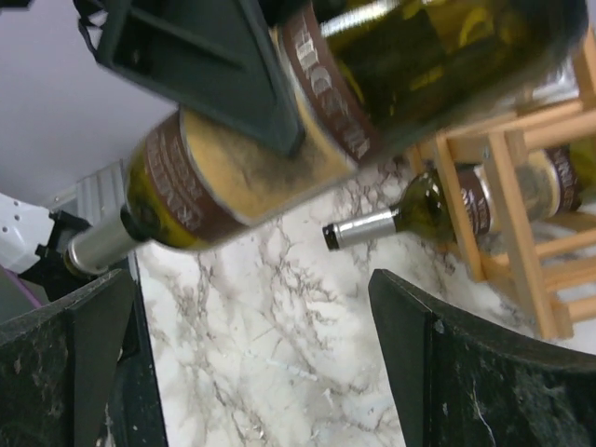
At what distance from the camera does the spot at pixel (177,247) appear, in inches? 8.1 in
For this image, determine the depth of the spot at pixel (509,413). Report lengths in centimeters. 6.6 cm
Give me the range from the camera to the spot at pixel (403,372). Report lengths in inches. 4.5 in
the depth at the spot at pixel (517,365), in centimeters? 6.4 cm
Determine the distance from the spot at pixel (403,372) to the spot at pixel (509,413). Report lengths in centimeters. 5.0 cm
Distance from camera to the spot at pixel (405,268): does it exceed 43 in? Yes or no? no
